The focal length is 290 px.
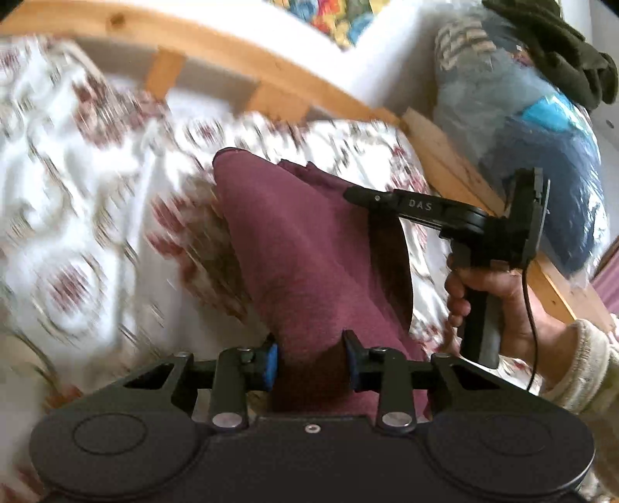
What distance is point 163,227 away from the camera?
0.24m

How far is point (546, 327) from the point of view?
0.20m

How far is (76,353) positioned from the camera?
0.14 m

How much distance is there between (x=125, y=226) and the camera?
0.21 m

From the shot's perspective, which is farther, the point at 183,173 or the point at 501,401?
the point at 183,173

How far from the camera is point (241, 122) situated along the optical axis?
1.346ft

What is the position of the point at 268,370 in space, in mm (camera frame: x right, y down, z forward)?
(-16, 38, 101)

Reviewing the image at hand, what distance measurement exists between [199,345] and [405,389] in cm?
18.7

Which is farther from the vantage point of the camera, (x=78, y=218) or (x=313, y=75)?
(x=313, y=75)

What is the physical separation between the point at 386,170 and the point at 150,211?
377mm

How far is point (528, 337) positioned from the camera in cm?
20.4

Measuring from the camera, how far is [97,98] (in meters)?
0.25

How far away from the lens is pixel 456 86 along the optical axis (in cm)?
45.5

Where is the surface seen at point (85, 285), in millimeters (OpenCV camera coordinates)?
(-175, 14, 171)

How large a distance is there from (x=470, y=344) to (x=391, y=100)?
0.65m

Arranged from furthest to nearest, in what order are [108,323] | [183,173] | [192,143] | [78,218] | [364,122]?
[364,122], [192,143], [183,173], [78,218], [108,323]

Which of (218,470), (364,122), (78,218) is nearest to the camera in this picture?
(218,470)

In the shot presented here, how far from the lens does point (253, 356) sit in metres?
0.10

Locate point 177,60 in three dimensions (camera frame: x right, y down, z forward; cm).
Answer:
(-20.1, -30.5, 31.4)

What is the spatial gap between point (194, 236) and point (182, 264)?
3.3 cm

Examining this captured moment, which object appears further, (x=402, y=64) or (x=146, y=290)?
(x=402, y=64)

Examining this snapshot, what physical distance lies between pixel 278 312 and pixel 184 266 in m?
0.15

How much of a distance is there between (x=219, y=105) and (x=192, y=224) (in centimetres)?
29.5
